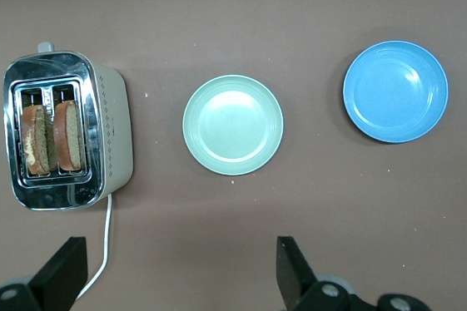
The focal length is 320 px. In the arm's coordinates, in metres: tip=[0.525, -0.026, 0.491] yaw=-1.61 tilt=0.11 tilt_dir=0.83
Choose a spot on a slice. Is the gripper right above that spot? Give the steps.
Slice: pixel (32, 117)
Where the gripper would land: (219, 147)
Offset right in the picture ~ -0.260 m
Offset up in the picture ~ 0.067 m
Picture right, in the arm's axes = (cos(yaw), sin(yaw)) = (cos(-1.61), sin(-1.61)) = (-0.039, -0.999)
Picture up, in the arm's axes = (-sin(yaw), cos(yaw)) = (0.999, -0.039)
Move = offset right * picture right + offset up * picture up = -0.260 * (-0.039, -0.999) + 0.067 * (0.999, -0.039) = (0.077, 0.257) m
New position = tip + move = (0.525, -0.026) + (0.077, 0.257) = (0.602, 0.231) m
Distance to move = sqrt(0.077**2 + 0.257**2) = 0.268 m
Lined up (within 0.02 m)? 0.268 >= 0.02, so no
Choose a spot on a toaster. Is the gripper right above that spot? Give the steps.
Toaster: pixel (47, 78)
Where the gripper would land: (219, 147)
Offset right in the picture ~ -0.256 m
Offset up in the picture ~ 0.127 m
Picture right, in the arm's axes = (cos(yaw), sin(yaw)) = (cos(-1.61), sin(-1.61)) = (-0.039, -0.999)
Picture up, in the arm's axes = (-sin(yaw), cos(yaw)) = (0.999, -0.039)
Move = offset right * picture right + offset up * picture up = -0.256 * (-0.039, -0.999) + 0.127 * (0.999, -0.039) = (0.137, 0.251) m
New position = tip + move = (0.525, -0.026) + (0.137, 0.251) = (0.662, 0.225) m
Distance to move = sqrt(0.137**2 + 0.251**2) = 0.286 m
Lined up (within 0.02 m)? 0.286 >= 0.02, so no
